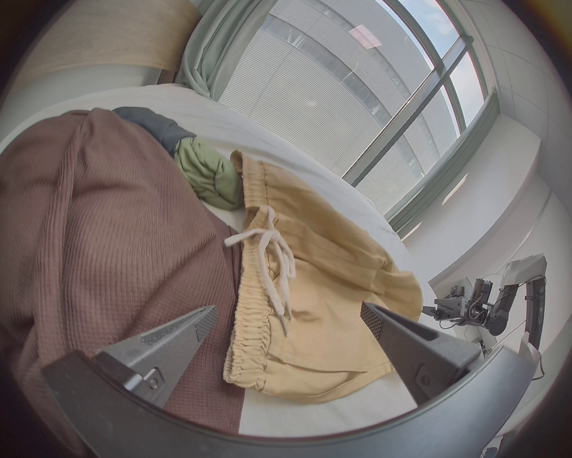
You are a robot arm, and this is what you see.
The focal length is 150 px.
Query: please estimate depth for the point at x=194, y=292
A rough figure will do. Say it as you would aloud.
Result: Nine centimetres.
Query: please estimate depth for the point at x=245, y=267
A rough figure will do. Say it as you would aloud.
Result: Fourteen centimetres.
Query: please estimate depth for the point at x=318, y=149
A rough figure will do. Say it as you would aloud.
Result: One hundred twenty-one centimetres.
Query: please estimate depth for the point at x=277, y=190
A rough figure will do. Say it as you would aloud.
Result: Nineteen centimetres.
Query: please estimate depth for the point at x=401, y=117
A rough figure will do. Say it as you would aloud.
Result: Ninety-eight centimetres.
